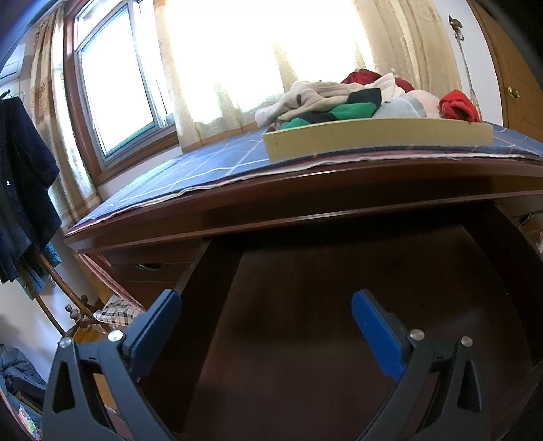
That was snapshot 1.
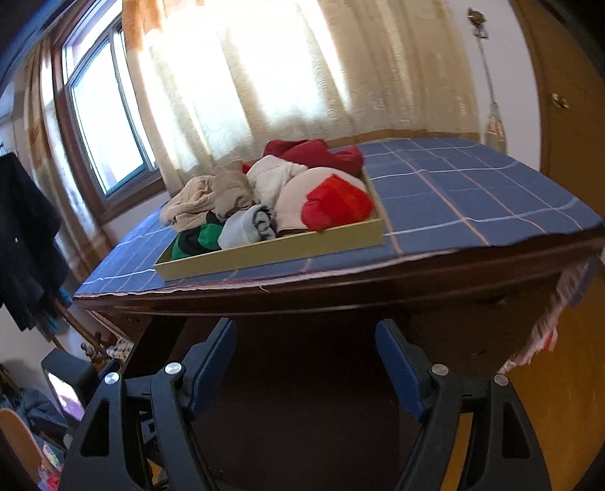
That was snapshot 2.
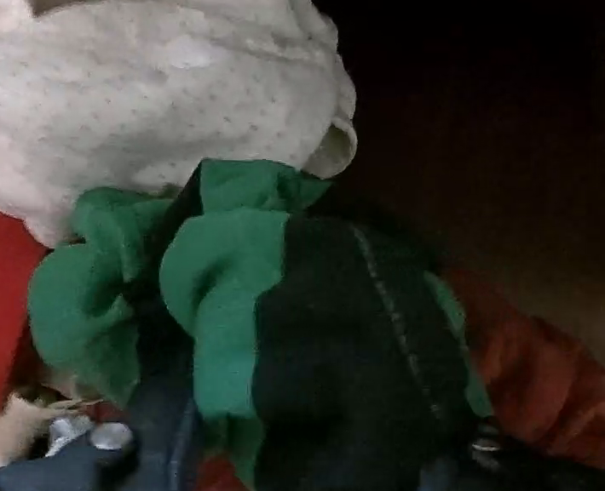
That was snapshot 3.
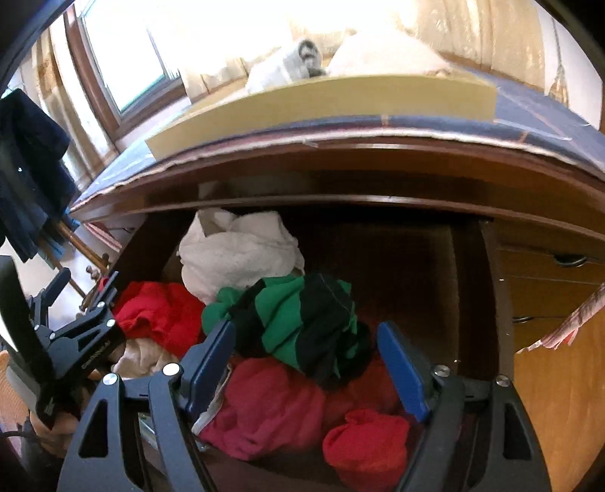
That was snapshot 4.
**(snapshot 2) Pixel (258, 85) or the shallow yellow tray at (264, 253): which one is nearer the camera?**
the shallow yellow tray at (264, 253)

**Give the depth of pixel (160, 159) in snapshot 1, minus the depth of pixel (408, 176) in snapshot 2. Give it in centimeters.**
47.0 cm

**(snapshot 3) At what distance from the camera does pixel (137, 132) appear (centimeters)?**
11.8 cm

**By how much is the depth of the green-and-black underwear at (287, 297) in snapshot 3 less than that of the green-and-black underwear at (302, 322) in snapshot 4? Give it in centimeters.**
5.8 cm

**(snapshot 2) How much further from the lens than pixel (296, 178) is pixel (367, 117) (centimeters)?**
28.6 cm

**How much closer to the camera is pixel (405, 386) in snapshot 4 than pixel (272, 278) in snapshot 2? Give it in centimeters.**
16.1 cm

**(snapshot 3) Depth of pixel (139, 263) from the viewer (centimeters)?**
11.1 cm

